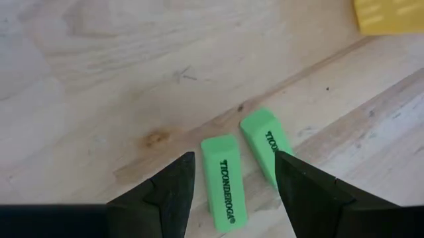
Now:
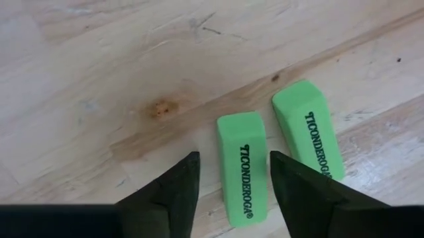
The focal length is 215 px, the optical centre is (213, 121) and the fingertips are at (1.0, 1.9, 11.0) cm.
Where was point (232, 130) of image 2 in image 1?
[213, 149]
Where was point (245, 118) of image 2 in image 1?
[220, 138]
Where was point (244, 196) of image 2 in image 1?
[226, 204]
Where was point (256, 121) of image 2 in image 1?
[230, 141]
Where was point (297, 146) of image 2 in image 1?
[263, 159]
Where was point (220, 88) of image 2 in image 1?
[200, 119]
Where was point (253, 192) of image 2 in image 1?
[233, 200]
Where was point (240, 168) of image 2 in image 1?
[221, 179]
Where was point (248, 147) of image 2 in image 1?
[226, 162]
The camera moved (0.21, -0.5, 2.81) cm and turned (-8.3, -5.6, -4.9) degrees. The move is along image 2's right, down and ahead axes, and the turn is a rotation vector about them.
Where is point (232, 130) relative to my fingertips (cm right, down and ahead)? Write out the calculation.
Same point in image 1: (213, 149)
Lens distortion: small
Without the rotation = (213, 149) rotated by (8.3, 5.6, 4.9) degrees = (233, 119)
Parallax in y = 119 - 130 = -11 px
Pixels from centre = 119 - 121 = -2 px
Depth = (focal length · move down - pixels from centre · move ahead) / parallax = (215 · (-0.5) - (-2) · 2.81) / (-11) = (-107.5 - (-5.62)) / (-11) = -101.88 / (-11) = 9.3 cm
Right of the camera = (x - centre x) · depth / focal length = (232 - 213) · 9.3 / 215 = 0.8 cm
Down from the camera = (y - centre y) · depth / focal length = (130 - 121) · 9.3 / 215 = 0.4 cm
From the fingertips = (right, down, depth) - fingertips = (0.8, 0.4, 9.3) - (1.0, 1.9, 11.0) = (-0.2, -1.5, -1.7) cm
Between the fingers? no
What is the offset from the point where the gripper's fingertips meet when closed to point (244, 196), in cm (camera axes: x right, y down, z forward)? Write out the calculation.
Same point in image 1: (226, 204)
Lens distortion: small
Without the rotation = (226, 204) rotated by (8.3, 5.6, 4.9) degrees = (241, 172)
Parallax in y = 172 - 196 = -24 px
Pixels from centre = 172 - 121 = 51 px
Depth = (focal length · move down - pixels from centre · move ahead) / parallax = (215 · (-0.5) - 51 · 2.81) / (-24) = (-107.5 - 143.31) / (-24) = -250.81 / (-24) = 10.5 cm
Right of the camera = (x - centre x) · depth / focal length = (244 - 213) · 10.5 / 215 = 1.5 cm
Down from the camera = (y - centre y) · depth / focal length = (196 - 121) · 10.5 / 215 = 3.7 cm
From the fingertips = (right, down, depth) - fingertips = (1.5, 3.7, 10.5) - (1.0, 1.9, 11.0) = (0.5, 1.8, -0.5) cm
Between the fingers? maybe
